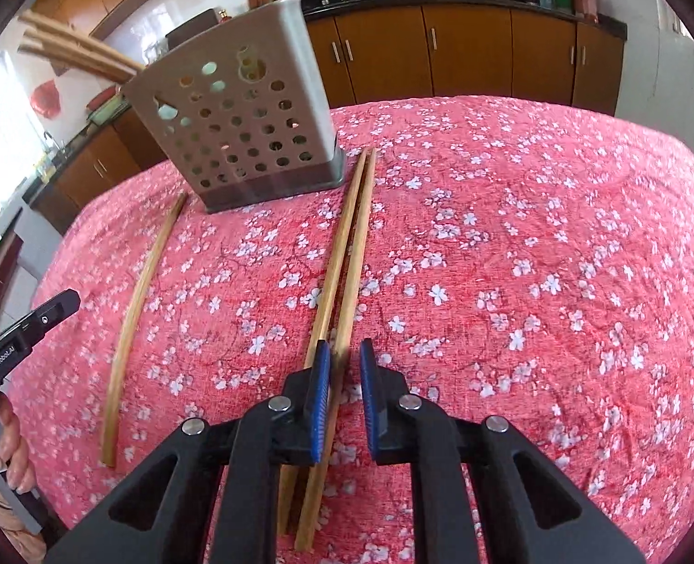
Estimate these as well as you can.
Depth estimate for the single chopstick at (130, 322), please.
17.1 centimetres

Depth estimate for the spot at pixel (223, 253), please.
18.9 centimetres

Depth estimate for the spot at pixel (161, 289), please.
18.7 centimetres

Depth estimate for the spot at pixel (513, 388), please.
10.3 centimetres

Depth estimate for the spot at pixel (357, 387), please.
12.1 centimetres

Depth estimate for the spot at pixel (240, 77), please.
12.8 centimetres

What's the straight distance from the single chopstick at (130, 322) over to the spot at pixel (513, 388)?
25.1 centimetres

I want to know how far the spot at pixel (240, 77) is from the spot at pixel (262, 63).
1.7 centimetres

